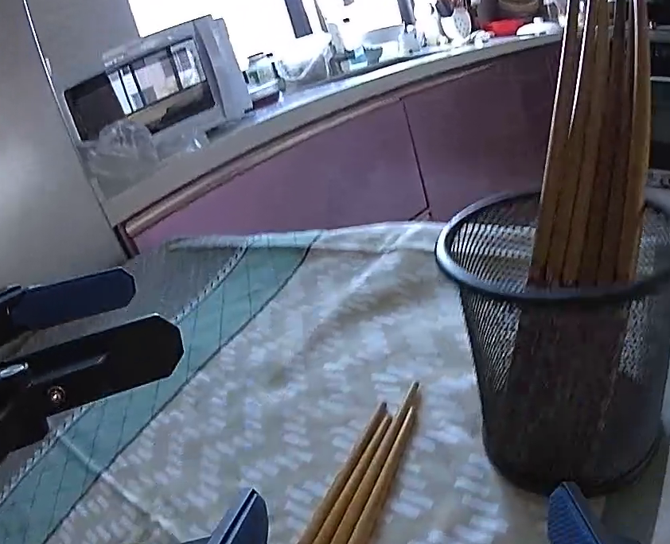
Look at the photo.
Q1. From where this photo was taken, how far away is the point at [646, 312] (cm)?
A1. approx. 12.0 cm

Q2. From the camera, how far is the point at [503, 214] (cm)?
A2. approx. 19.0 cm

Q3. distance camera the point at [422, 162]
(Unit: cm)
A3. approx. 122.6 cm

